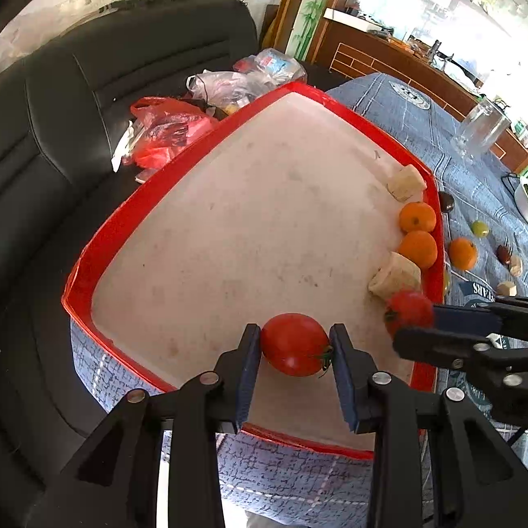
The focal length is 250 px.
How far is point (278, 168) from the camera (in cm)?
19.2
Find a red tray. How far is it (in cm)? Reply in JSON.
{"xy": [104, 252], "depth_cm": 10.3}
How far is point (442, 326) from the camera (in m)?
0.135
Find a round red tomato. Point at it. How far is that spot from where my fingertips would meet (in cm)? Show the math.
Where the fingertips would meet: pixel (294, 332), depth: about 13.1 cm
Round red tomato: pixel (294, 344), depth: about 10.3 cm
Ahead = object depth - fingertip depth = 10.3 - 13.1 = -2.8 cm
Right of the fingertips: about 0.0 cm
Down from the fingertips: about -0.2 cm
Total distance = sqrt(ahead^2 + right^2 + down^2) = sqrt((-2.8)^2 + 0.0^2 + (-0.2)^2) = 2.8 cm
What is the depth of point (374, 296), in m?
0.173
